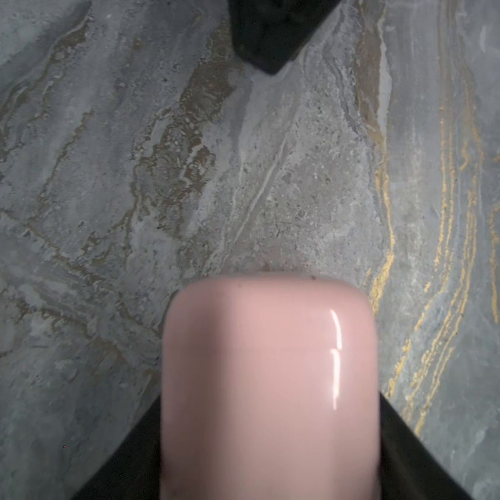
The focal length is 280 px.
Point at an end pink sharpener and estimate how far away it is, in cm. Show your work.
Location: (271, 370)
Edge pixels: (162, 387), (378, 387)
Apparent size = 378 - 162 = 216 px
Actual size: about 5.2 cm
Depth = focal length * actual size / apparent size = 280 * 5.2 / 216 = 6.7 cm
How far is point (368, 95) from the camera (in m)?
0.151
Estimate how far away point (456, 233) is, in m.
0.142
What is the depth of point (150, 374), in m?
0.147
